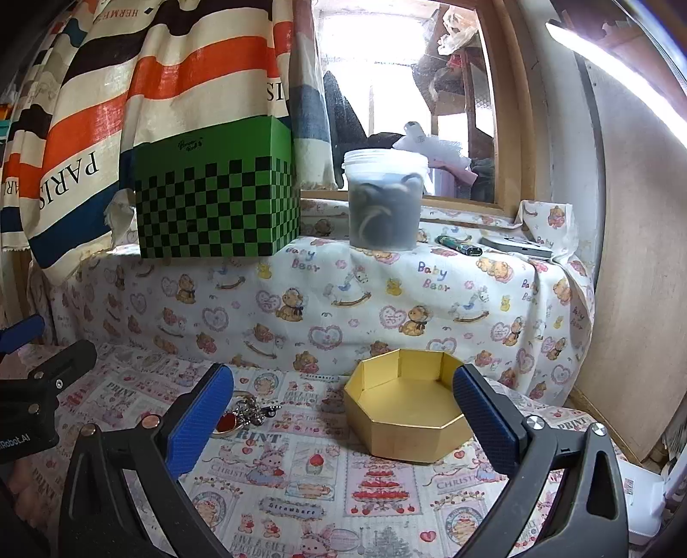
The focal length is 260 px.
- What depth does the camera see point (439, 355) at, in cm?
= 26.5
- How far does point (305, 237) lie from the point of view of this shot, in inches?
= 12.8
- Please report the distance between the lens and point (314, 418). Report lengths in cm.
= 22.6
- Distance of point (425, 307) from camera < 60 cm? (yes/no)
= Yes.
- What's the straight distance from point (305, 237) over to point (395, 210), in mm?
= 123
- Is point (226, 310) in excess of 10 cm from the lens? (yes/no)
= Yes.
